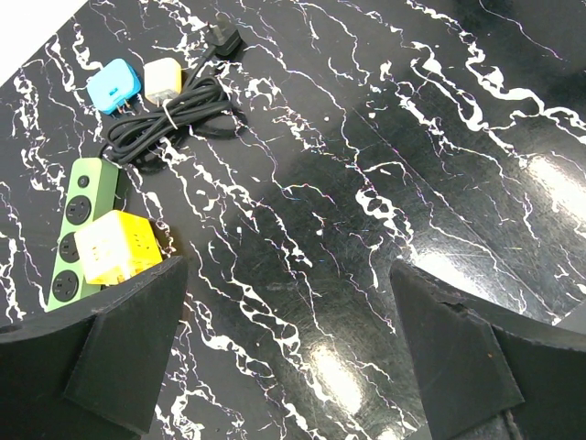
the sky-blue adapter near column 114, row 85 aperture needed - 7 centimetres.
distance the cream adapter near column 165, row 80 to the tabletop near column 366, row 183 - 27 centimetres.
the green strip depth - 42 centimetres.
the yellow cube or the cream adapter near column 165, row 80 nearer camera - The yellow cube.
